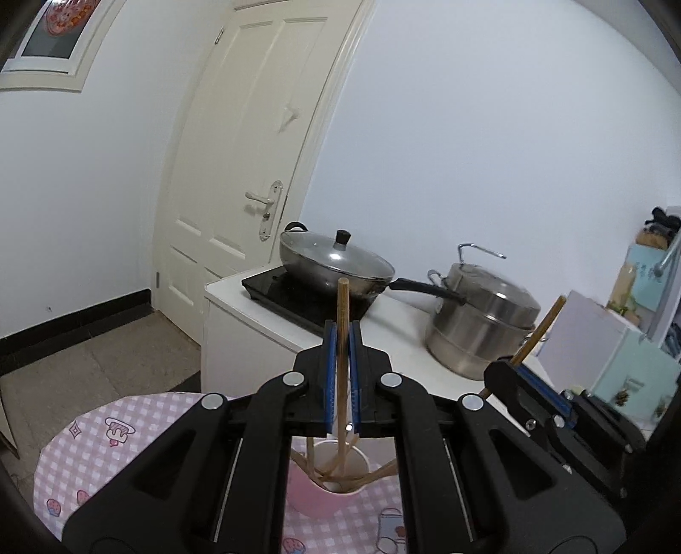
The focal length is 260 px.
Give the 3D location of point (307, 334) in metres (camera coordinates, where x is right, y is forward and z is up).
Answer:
(-0.076, 0.543, -0.152)

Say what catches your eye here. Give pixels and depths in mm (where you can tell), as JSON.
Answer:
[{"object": "wooden chopstick", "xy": [342, 307]}, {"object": "cream door", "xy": [238, 170], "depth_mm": 1045}, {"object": "pink checked tablecloth", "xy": [85, 447]}, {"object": "pink cup", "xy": [313, 496]}, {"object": "black induction hob", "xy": [293, 298], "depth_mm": 591}, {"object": "lidded wok", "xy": [336, 260]}]

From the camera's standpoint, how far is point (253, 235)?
106.8 cm

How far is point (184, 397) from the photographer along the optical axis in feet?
1.099

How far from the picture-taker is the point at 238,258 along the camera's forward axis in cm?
111.5

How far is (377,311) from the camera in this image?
2.539 feet

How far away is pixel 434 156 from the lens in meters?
0.796

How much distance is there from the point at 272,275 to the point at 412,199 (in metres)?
0.515

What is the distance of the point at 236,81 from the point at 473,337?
4.607 feet

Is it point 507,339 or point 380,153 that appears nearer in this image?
point 507,339

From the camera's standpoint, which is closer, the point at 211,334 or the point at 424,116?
the point at 211,334

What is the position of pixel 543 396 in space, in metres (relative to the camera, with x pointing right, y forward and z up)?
(0.089, 0.080, -0.059)

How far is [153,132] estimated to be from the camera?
104.1 cm

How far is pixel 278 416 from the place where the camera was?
0.202 feet

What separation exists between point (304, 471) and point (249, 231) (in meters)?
0.998

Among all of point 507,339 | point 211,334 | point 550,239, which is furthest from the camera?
point 550,239

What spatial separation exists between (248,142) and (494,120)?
0.982 meters

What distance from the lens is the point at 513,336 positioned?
491mm
